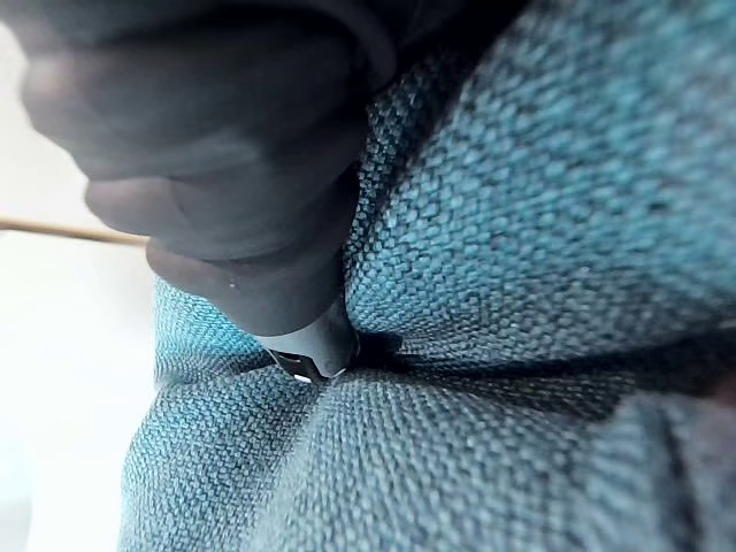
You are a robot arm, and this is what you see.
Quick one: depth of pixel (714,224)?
0.043 m

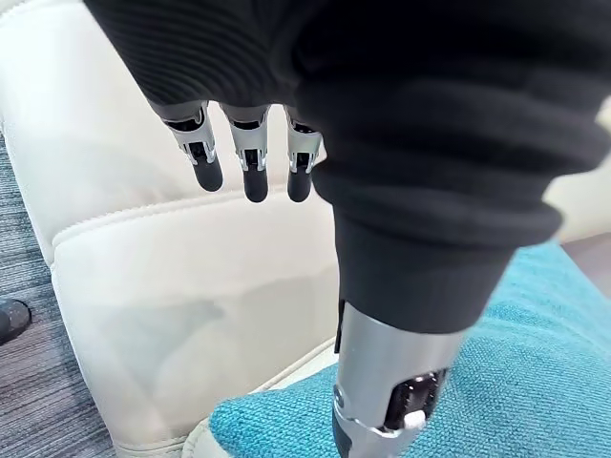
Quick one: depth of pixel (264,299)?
0.272 m

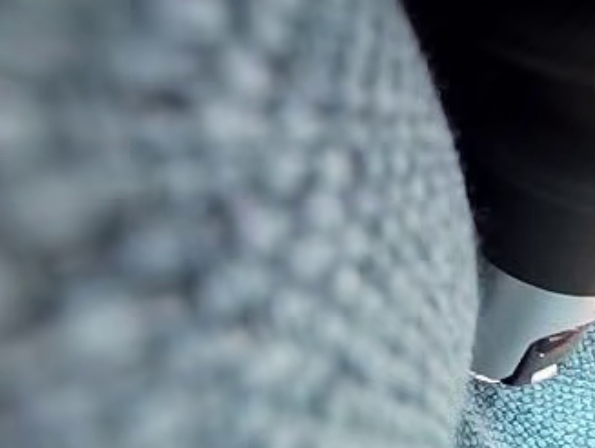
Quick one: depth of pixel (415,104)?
0.058 m

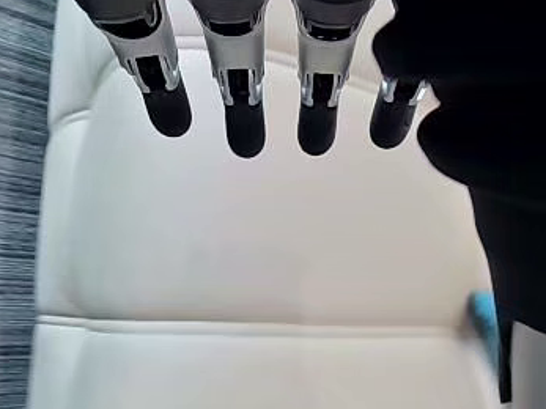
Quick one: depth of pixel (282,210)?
0.352 m

